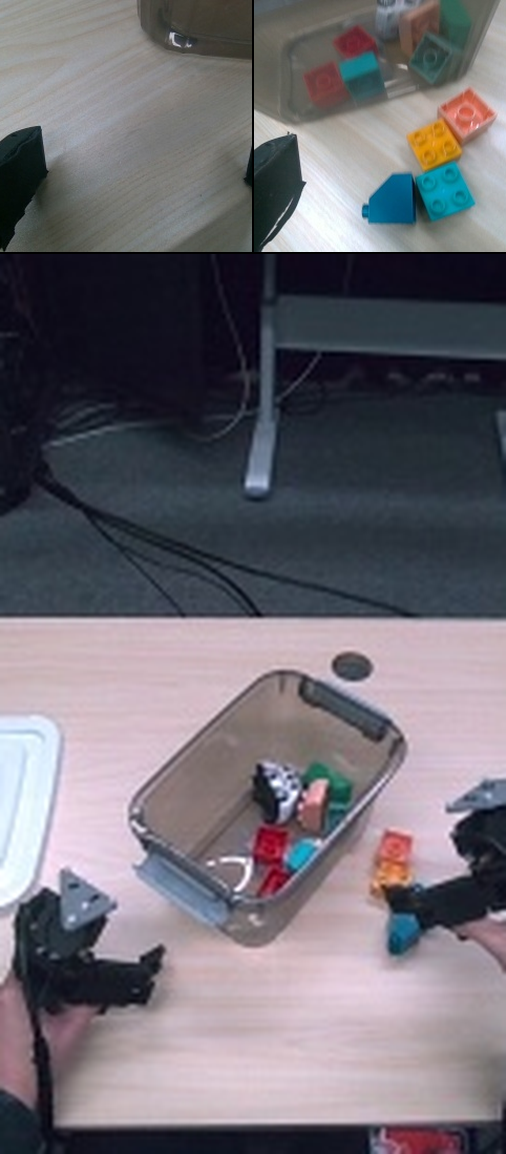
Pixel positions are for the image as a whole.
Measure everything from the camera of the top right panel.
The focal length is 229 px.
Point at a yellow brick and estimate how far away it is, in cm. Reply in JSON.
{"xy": [432, 143], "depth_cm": 17.2}
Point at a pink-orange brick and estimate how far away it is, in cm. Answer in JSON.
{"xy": [466, 114], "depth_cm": 17.7}
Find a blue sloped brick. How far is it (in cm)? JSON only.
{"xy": [394, 200], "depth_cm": 14.8}
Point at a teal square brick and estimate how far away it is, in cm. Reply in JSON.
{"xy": [443, 189], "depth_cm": 15.7}
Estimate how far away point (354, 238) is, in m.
0.172
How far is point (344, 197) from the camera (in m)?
0.186
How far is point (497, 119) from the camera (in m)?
0.192
